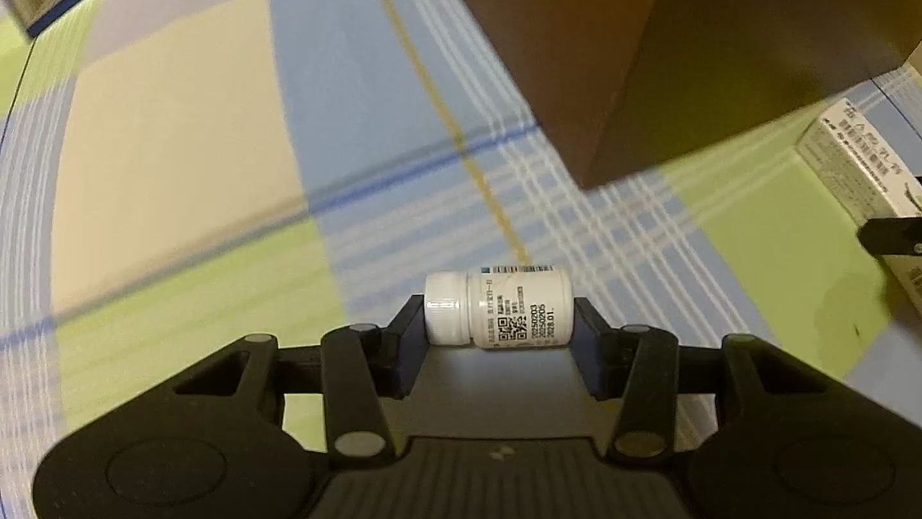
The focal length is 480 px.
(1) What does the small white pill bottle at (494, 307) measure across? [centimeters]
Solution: 2.6 cm
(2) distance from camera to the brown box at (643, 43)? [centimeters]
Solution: 12.8 cm
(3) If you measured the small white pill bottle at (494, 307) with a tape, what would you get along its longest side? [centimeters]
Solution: 4.5 cm
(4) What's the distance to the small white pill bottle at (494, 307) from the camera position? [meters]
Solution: 0.141 m
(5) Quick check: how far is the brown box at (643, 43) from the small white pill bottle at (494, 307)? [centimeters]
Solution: 8.9 cm
